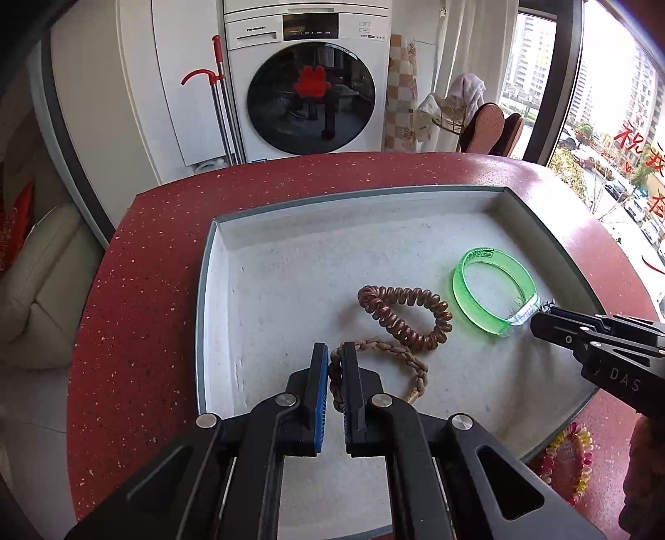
From the surface at (377, 83) to the Panasonic washing machine at (308, 83) it is three hundred five millimetres.
From the surface at (379, 138) to the surface at (282, 123) it is four hundred eighty-six millimetres.
From the surface at (332, 313) to the surface at (289, 188) it is two hundred twenty-eight millimetres.
From the surface at (474, 393) to the surface at (454, 167) it is four hundred eleven millimetres.
